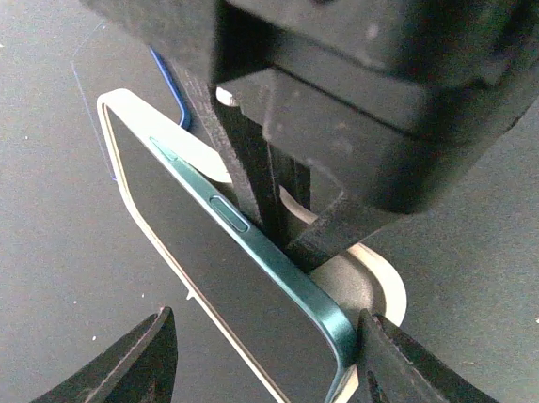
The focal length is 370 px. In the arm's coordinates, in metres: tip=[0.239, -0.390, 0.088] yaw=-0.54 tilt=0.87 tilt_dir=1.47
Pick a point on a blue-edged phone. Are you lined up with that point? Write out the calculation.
Blue-edged phone: at (288, 330)
Spot straight below the gripper: (283, 332)
Gap right in the picture ≈ 0.001 m
Gap up in the picture ≈ 0.001 m
Picture right, in the arm's axes = (cos(yaw), sin(yaw)) = (cos(-0.54), sin(-0.54)) = (0.858, -0.514)
Picture up, in the arm's axes = (-sin(yaw), cos(yaw)) = (0.514, 0.858)
Move = gap right × picture right + gap up × picture up = 0.001 × (0.858, -0.514) + 0.001 × (0.514, 0.858) = (0.001, 0.000) m
Goal = tip + move = (0.239, -0.390) + (0.001, 0.000) = (0.240, -0.390) m
Distance to move = √(0.001² + 0.000²) = 0.001 m
Lined up (within 0.02 m)? 0.001 < 0.02, so yes
